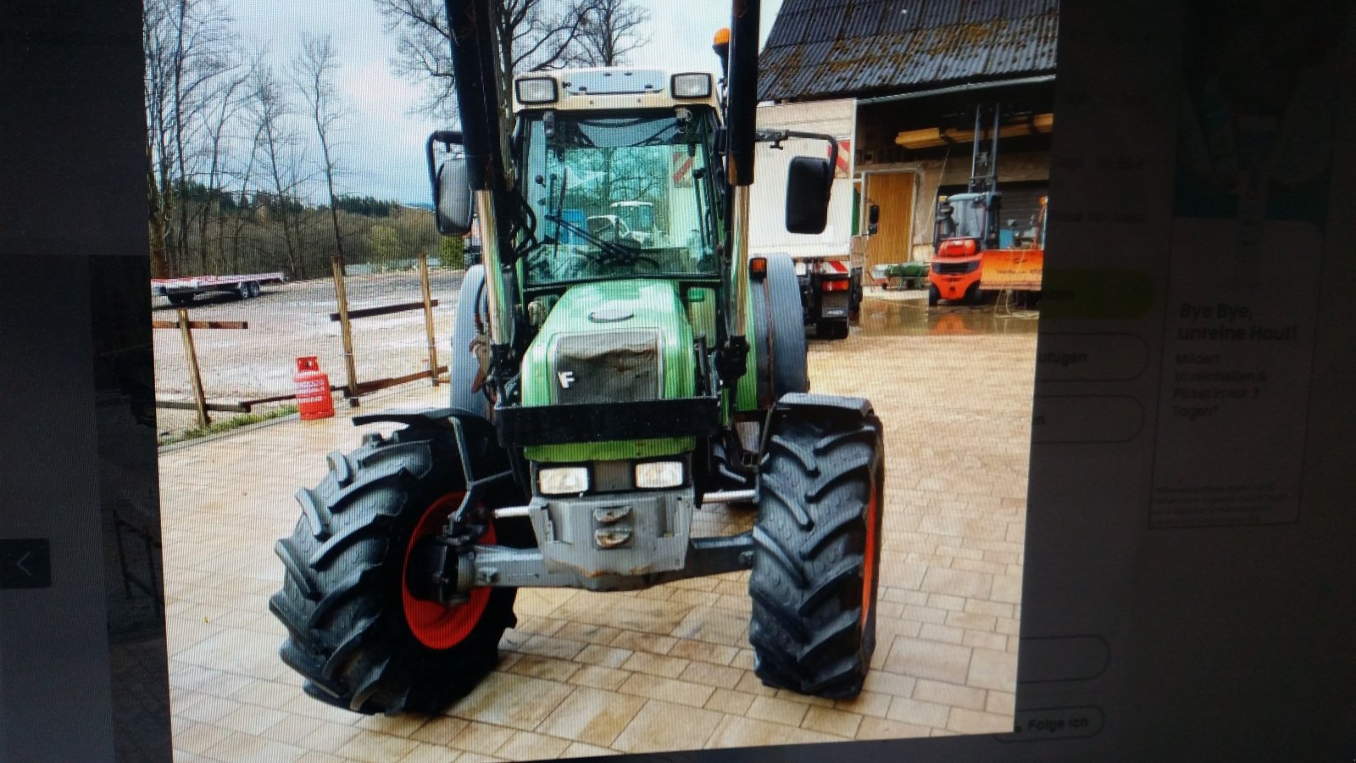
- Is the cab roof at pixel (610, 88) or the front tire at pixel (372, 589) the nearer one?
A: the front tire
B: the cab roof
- A
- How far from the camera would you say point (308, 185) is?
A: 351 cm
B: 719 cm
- A
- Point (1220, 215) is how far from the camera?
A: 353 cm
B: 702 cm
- A
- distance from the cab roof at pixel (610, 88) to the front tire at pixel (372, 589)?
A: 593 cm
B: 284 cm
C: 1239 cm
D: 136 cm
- B
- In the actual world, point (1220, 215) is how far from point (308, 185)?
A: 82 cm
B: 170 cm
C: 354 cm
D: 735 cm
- C
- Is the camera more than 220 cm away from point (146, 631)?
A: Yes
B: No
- A
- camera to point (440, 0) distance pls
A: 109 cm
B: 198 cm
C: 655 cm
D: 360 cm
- D
